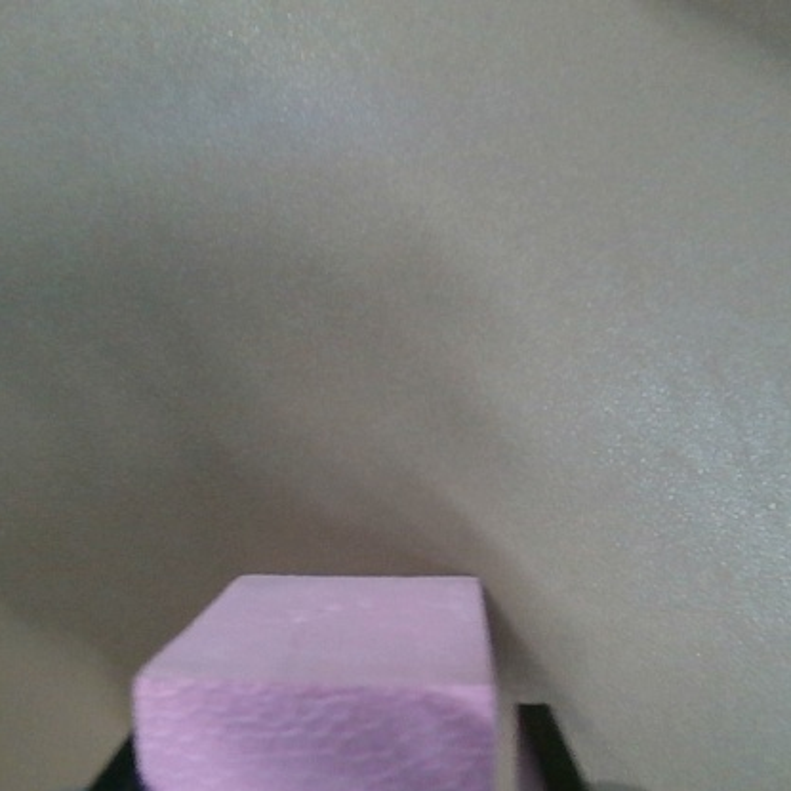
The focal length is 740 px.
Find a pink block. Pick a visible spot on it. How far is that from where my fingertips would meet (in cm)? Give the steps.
Where the fingertips would meet: pixel (350, 729), depth ≈ 16.4 cm
Pink block: pixel (315, 723), depth ≈ 11.5 cm
Forward = object depth - fingertip depth = 11.5 - 16.4 = -4.9 cm
Right of the fingertips ≈ -0.2 cm
Down from the fingertips ≈ -1.9 cm
Distance = √(forward² + right² + down²) = √((-4.9)² + (-0.2)² + (-1.9)²) = 5.3 cm
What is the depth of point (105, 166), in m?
0.170
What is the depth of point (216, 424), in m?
0.176
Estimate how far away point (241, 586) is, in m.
0.171
